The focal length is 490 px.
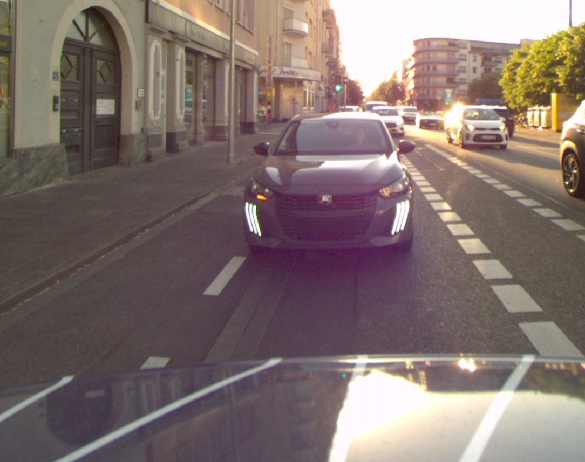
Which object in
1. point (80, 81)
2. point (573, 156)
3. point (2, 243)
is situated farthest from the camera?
point (80, 81)

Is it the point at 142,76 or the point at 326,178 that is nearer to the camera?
the point at 326,178

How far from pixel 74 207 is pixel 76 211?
1.05ft

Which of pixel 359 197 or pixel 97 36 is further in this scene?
pixel 97 36

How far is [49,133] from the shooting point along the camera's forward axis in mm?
8636

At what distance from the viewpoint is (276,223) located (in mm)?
4566

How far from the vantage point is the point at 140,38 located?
36.8ft

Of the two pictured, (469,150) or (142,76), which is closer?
(142,76)

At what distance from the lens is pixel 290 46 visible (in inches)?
1594

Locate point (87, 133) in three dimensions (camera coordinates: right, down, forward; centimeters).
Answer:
(-395, -194, 1013)

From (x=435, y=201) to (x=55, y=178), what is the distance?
6348mm

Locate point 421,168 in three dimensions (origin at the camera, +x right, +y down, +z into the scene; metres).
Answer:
(3.34, -1.54, 12.33)

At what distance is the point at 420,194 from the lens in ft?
29.2

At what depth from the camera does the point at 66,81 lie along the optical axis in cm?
931

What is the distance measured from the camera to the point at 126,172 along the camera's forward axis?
11.3 meters

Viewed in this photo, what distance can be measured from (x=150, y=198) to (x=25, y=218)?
6.00 feet

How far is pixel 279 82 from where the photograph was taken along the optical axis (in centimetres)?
3918

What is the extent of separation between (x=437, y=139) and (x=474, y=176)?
38.2 feet

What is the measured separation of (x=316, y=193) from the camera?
4592mm

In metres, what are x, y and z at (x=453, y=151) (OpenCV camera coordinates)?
(5.55, -2.62, 16.21)

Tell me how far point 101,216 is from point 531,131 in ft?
97.2

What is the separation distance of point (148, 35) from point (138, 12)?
1.93 feet

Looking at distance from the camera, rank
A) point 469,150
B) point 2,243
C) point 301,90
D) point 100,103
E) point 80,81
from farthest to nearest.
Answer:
point 301,90 > point 469,150 > point 100,103 > point 80,81 > point 2,243
